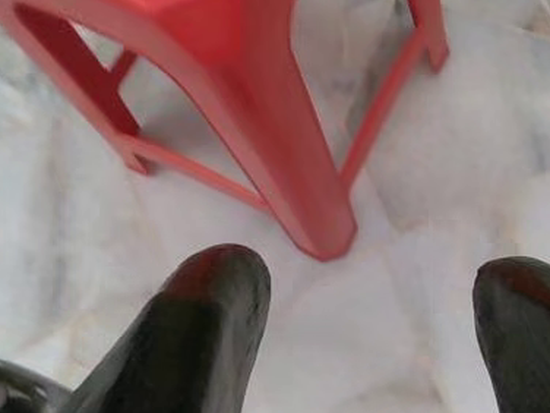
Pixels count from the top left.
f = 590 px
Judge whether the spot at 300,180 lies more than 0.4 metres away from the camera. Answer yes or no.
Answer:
Yes.
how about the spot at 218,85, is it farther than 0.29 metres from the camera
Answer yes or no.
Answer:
Yes.
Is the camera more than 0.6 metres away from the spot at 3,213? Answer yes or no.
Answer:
Yes.
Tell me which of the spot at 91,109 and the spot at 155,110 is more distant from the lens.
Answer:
spot at 155,110
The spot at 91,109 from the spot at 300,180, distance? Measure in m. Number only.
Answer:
0.261
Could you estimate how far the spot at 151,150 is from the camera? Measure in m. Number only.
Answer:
0.707
